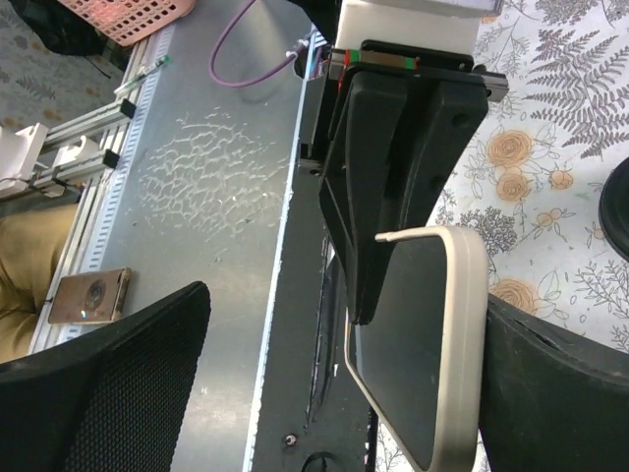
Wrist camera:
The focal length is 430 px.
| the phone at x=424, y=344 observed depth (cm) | 12.8 |
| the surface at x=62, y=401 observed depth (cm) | 7.2 |
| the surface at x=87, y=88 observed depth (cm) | 214.0 |
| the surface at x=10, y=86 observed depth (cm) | 185.1 |
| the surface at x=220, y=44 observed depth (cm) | 72.3 |
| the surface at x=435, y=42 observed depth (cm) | 17.5 |
